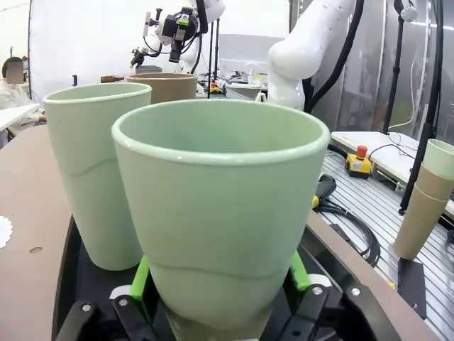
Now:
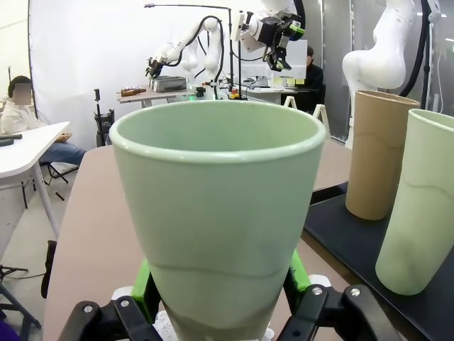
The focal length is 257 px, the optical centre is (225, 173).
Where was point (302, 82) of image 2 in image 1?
hidden
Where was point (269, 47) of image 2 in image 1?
[174, 41]
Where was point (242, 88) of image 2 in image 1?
[222, 82]
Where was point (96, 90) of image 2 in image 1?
[74, 76]
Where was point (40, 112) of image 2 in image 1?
[35, 93]
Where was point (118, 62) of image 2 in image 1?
[111, 50]
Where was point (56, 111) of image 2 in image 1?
[49, 92]
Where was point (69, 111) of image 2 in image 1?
hidden
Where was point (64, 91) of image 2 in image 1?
[58, 74]
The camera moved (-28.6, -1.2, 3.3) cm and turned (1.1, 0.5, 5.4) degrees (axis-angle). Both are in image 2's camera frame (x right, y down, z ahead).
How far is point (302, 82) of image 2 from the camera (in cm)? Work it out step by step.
Same point in image 1: hidden, so can't triangulate
Estimated depth ≈ 215.2 cm
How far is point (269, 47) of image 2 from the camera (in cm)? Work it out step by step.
Same point in image 1: (174, 41)
Lens distortion: too large to triangulate
Estimated depth ≈ 59.6 cm
